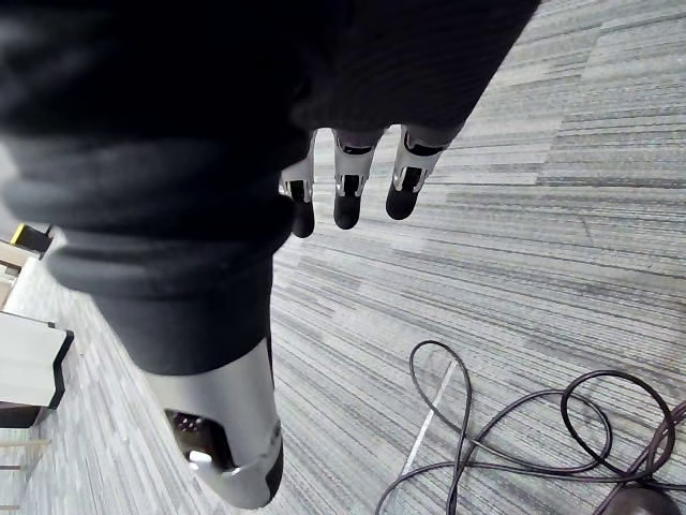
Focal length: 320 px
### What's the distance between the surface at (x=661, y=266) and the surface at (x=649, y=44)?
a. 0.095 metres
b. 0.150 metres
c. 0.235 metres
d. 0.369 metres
d

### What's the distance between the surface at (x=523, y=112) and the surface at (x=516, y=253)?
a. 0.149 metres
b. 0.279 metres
b

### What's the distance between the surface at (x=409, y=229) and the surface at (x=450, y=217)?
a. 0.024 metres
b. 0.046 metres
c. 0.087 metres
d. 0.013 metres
c

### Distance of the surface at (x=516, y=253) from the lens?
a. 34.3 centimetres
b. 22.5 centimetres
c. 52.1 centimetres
c

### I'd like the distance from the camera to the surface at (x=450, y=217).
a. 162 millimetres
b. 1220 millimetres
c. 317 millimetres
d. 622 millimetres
d

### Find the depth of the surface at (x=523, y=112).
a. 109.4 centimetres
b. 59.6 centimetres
b

